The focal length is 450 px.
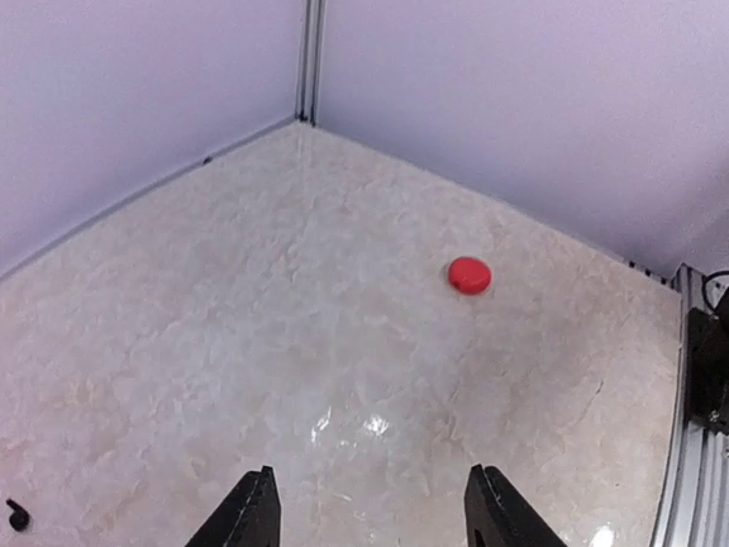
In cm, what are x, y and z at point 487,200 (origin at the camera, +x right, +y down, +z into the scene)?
(18.4, -10.8, 64.5)

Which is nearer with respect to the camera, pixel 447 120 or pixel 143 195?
pixel 143 195

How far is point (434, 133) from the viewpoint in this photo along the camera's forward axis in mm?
727

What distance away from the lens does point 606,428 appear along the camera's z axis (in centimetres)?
36.9

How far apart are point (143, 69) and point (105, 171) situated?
14.7 cm

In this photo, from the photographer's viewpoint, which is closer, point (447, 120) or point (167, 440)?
point (167, 440)

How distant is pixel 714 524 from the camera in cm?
28.3

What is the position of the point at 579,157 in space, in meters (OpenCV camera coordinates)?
(0.325, -0.175, 0.610)

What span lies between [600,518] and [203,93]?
28.36 inches

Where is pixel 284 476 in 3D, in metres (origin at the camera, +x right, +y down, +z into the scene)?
(-0.061, 0.155, 0.314)

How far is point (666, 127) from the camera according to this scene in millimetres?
507

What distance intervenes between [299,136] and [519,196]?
0.38 meters

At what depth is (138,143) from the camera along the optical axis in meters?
0.55

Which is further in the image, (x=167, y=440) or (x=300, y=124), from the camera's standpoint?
(x=300, y=124)

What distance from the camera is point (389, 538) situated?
0.29m

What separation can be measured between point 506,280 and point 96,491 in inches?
18.64

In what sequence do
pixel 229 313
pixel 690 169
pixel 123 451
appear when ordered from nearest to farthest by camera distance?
pixel 123 451 < pixel 229 313 < pixel 690 169

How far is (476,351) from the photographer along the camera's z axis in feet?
1.40

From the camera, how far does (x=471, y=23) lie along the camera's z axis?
0.59 m

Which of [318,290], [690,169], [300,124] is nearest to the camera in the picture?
[318,290]

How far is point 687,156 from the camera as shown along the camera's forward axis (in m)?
0.51

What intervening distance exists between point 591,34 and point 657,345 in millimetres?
420

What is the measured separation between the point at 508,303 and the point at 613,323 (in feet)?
0.46
